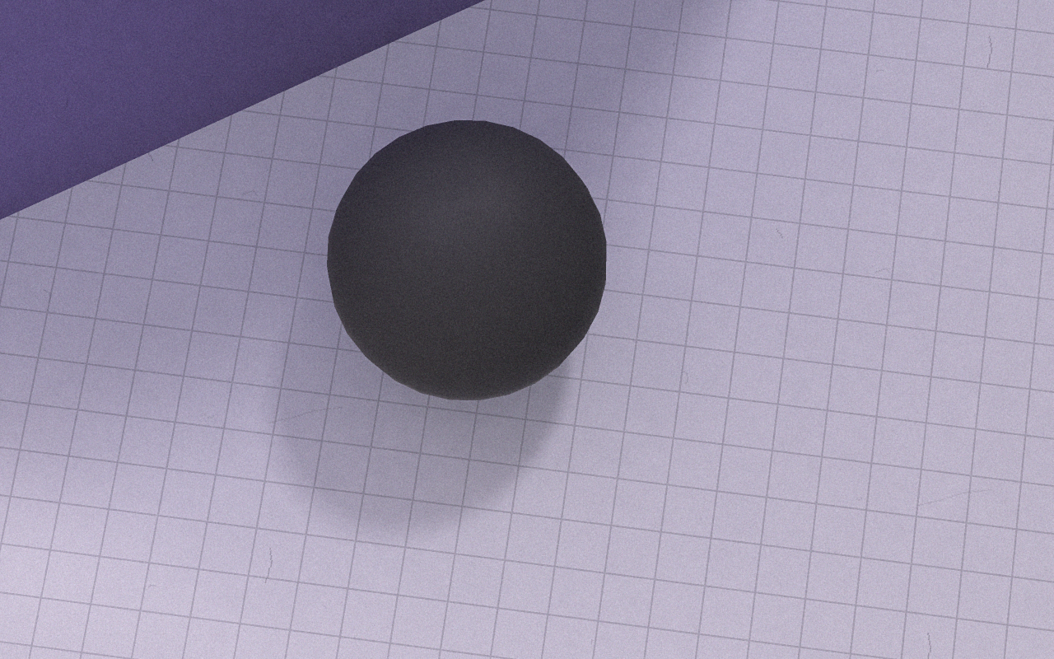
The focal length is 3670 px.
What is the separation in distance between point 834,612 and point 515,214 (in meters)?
0.125

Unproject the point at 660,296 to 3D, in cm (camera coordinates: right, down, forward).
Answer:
(3.3, -0.8, 90.5)

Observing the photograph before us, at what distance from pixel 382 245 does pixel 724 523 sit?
0.364 feet

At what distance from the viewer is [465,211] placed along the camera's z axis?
841 millimetres

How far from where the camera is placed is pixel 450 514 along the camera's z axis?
0.885 metres

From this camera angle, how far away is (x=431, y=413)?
2.934ft

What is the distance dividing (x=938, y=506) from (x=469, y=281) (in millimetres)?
132

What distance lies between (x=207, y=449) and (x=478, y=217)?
10.0 centimetres

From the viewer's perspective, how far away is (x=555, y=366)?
86.6cm

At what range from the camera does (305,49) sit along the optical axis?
2.991 ft

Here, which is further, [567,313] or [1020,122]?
[1020,122]

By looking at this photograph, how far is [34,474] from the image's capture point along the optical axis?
89.0cm

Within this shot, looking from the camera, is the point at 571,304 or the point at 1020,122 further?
the point at 1020,122

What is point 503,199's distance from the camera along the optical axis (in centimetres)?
84.3

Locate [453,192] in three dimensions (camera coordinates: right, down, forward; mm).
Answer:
(-17, -32, 843)

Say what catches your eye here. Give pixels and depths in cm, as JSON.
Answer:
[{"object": "ball", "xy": [467, 259], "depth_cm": 83.9}]

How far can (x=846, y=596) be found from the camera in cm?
87.6
